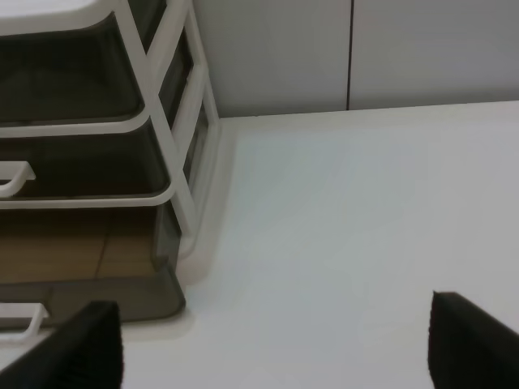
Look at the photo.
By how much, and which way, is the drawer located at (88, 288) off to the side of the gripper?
15.2 centimeters left
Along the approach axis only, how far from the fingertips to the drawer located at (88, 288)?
about 27.1 centimeters
